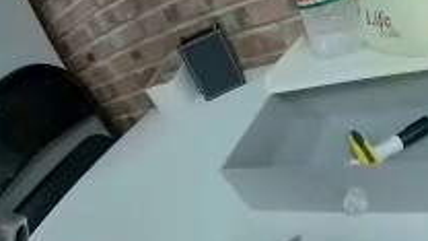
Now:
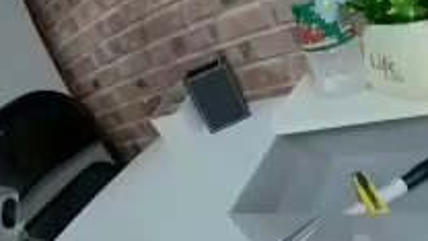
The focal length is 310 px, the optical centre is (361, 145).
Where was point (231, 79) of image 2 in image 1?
[226, 46]
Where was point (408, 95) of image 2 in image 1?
[404, 52]
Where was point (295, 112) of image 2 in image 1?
[289, 71]
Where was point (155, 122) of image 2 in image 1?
[150, 92]
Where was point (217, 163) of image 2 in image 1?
[211, 127]
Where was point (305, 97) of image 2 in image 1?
[300, 57]
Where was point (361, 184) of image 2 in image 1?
[356, 141]
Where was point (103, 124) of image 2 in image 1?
[99, 97]
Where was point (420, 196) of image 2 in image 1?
[416, 151]
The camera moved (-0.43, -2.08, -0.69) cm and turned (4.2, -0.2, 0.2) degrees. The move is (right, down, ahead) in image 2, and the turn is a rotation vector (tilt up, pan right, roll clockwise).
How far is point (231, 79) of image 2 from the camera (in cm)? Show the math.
Match in image 1: (226, 46)
Lens distortion: too large to triangulate
Depth ~ 55.3 cm
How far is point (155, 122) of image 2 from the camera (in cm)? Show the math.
Match in image 1: (150, 92)
Lens distortion: too large to triangulate
Depth ~ 58.8 cm
